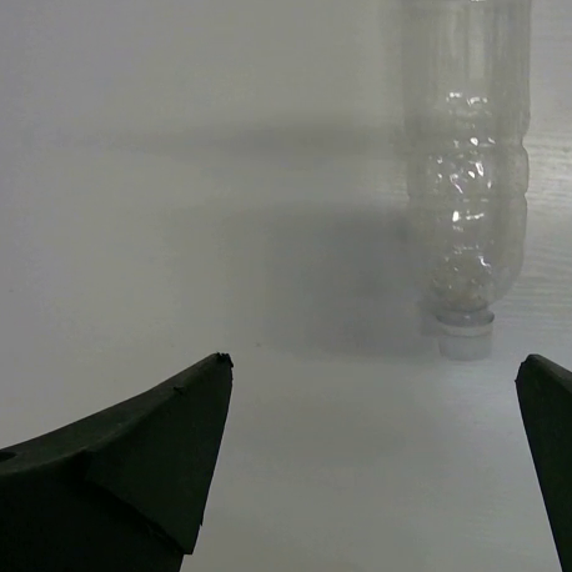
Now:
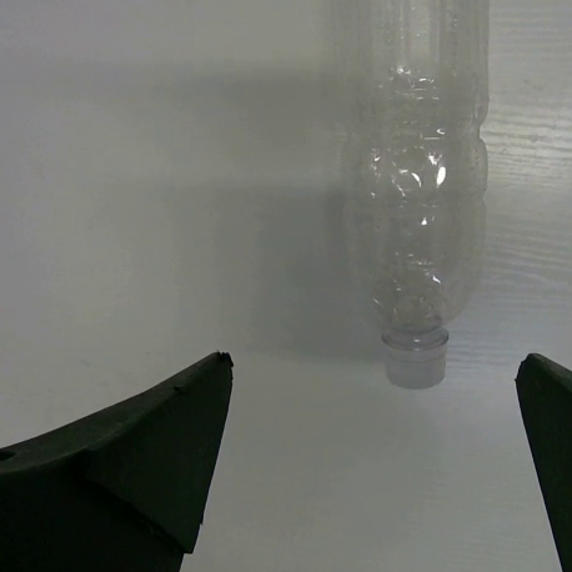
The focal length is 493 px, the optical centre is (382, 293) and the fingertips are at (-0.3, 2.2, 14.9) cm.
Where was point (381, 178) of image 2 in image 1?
[440, 178]
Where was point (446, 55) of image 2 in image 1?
[497, 80]
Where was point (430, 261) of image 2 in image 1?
[480, 246]
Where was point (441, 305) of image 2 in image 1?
[490, 284]
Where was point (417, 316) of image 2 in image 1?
[469, 296]
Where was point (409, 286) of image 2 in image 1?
[462, 268]
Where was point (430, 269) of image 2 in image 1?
[480, 253]
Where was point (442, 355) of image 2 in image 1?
[489, 333]
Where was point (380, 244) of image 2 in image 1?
[439, 233]
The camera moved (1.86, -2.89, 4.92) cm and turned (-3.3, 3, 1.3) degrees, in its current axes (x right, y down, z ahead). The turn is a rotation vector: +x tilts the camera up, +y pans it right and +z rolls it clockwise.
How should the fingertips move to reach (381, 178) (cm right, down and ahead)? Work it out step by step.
Match in image 1: (440, 178)
Lens distortion: small
Corrected for the turn = (440, 178) rotated by (3.3, -3, -1.3) degrees = (412, 147)
Parallax in x = 412 - 381 = 31 px
Pixels from centre = 412 - 382 = 30 px
Depth = (focal length · move right - pixels from centre · move ahead) / parallax = (493 · 1.86 - 30 · 4.92) / 31 = (916.98 - 147.6) / 31 = 769.38 / 31 = 24.8 cm
Right of the camera = (x - centre x) · depth / focal length = (381 - 382) · 24.8 / 493 = -0.1 cm
Down from the camera = (y - centre y) · depth / focal length = (178 - 293) · 24.8 / 493 = -5.8 cm
From the fingertips = (right, down, depth) - fingertips = (-0.1, -5.8, 24.8) - (-0.3, 2.2, 14.9) = (0.2, -8.0, 9.9) cm
Between the fingers? no
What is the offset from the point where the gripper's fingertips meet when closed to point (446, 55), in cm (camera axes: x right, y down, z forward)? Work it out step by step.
Match in image 1: (497, 80)
Lens distortion: small
Corrected for the turn = (497, 80) rotated by (3.3, -3, -1.3) degrees = (468, 46)
Parallax in x = 468 - 446 = 22 px
Pixels from centre = 468 - 382 = 86 px
Depth = (focal length · move right - pixels from centre · move ahead) / parallax = (493 · 1.86 - 86 · 4.92) / 22 = (916.98 - 423.12) / 22 = 493.86 / 22 = 22.4 cm
Right of the camera = (x - centre x) · depth / focal length = (446 - 382) · 22.4 / 493 = 2.9 cm
Down from the camera = (y - centre y) · depth / focal length = (55 - 293) · 22.4 / 493 = -10.8 cm
From the fingertips = (right, down, depth) - fingertips = (2.9, -10.8, 22.4) - (-0.3, 2.2, 14.9) = (3.2, -13.0, 7.5) cm
Between the fingers? no
